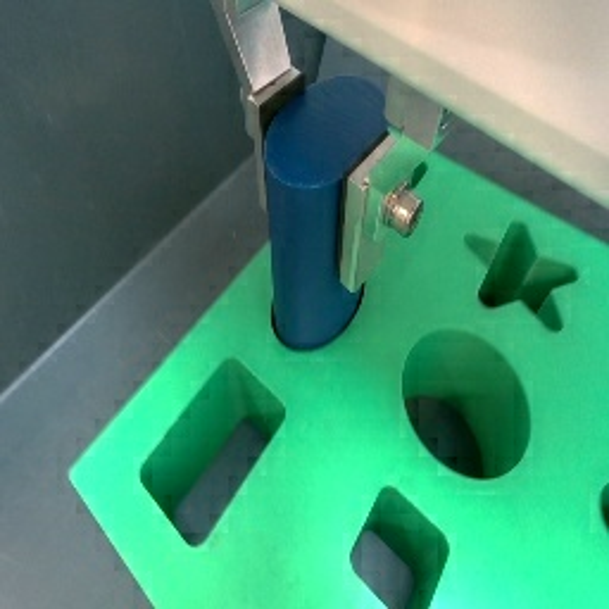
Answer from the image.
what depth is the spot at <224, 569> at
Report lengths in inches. Maybe 5 inches.
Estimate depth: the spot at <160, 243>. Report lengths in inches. 11 inches.
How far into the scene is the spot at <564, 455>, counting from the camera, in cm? Maybe 14 centimeters.
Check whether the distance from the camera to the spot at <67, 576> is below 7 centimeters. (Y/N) N
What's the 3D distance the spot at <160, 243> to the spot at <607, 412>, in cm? That's roughly 27 centimeters.
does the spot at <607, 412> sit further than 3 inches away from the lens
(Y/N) Y
